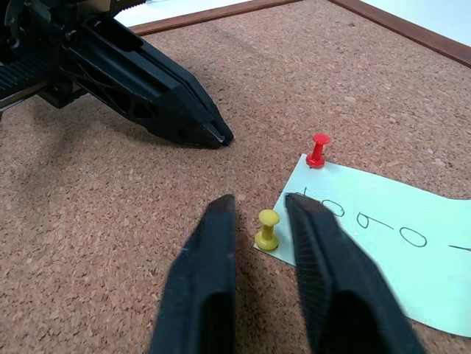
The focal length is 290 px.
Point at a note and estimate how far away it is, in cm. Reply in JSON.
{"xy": [414, 231], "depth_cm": 10.2}
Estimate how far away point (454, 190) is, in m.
0.113
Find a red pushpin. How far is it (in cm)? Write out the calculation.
Pixel: (316, 161)
Endpoints: (313, 167), (321, 133)
Span in pixels = √((321 - 313)² + (167 - 133)²) = 35 px
True span ≈ 1.4 cm
Distance from the camera = focal length × true span / span in pixels = 290 × 1.4 / 35 = 11.6 cm
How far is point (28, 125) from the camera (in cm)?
15.6
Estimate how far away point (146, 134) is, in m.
0.145
